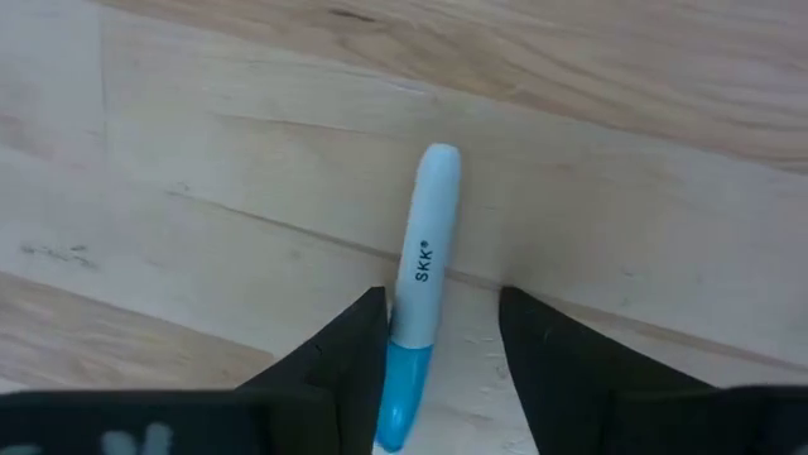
How far is it from the fingertips to the blue cap (m)? 0.023 m
Lateral offset, tool tip to the single marker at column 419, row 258 (m)? 0.007 m to the left
camera image wise should i go up or down to be aiming at the single marker Up
